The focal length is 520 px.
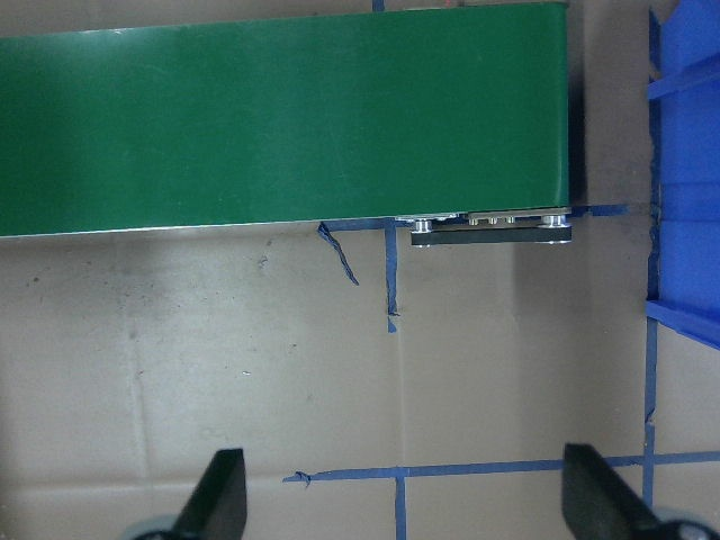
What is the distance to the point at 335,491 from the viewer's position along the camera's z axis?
511mm

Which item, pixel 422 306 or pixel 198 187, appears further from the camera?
pixel 422 306

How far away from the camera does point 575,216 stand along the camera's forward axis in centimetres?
47.3

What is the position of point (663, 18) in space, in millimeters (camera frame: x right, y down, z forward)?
(261, -218, 450)

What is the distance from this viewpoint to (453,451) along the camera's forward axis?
50.4 cm

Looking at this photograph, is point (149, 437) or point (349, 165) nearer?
point (349, 165)

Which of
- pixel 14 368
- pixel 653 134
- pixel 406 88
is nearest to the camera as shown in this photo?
pixel 406 88

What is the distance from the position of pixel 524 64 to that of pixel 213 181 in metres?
0.252

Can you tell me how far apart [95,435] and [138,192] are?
25.9cm

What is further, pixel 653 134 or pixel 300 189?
pixel 653 134

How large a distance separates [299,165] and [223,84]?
0.273ft

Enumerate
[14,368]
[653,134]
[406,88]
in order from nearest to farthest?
1. [406,88]
2. [653,134]
3. [14,368]

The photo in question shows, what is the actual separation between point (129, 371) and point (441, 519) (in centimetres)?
33.4

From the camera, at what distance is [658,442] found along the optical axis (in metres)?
0.500

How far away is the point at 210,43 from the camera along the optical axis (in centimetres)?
39.1

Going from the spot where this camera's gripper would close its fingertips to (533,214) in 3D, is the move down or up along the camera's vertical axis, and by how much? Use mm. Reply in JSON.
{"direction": "up", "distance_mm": 100}

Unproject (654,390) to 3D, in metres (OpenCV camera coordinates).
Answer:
(0.276, 0.114, 0.494)

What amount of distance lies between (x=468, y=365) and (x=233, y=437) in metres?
0.236

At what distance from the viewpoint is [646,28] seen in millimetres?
451

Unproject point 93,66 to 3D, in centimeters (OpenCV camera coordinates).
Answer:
(-20.3, -15.4, 39.5)

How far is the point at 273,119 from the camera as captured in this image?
399mm

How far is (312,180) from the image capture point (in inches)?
15.87

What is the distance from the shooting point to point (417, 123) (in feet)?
1.305

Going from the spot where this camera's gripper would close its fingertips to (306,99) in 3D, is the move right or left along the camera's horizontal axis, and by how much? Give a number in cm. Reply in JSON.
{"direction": "left", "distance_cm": 5.4}

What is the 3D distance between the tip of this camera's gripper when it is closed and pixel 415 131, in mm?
291

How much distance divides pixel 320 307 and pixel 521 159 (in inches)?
8.63

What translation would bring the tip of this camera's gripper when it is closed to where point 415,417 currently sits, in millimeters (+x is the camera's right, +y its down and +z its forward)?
(39, 84, 340)
